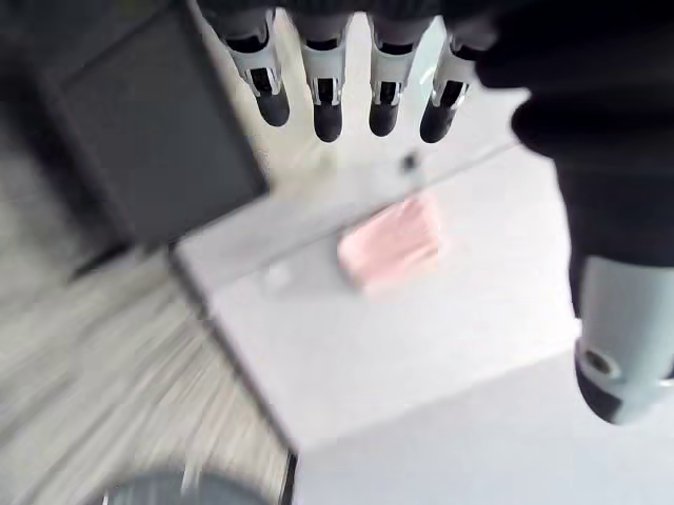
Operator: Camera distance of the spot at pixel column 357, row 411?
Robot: 123.9 cm.
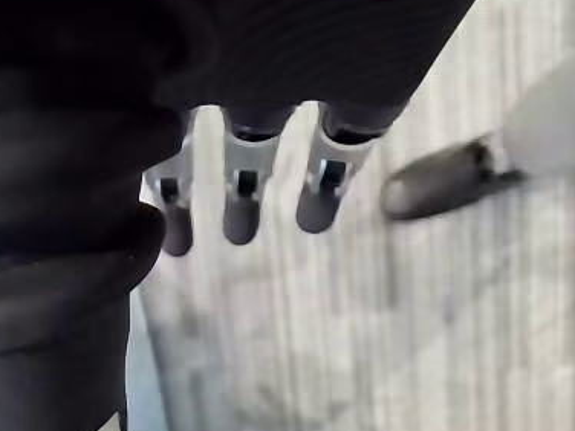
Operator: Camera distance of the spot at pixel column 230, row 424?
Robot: 69.9 cm.
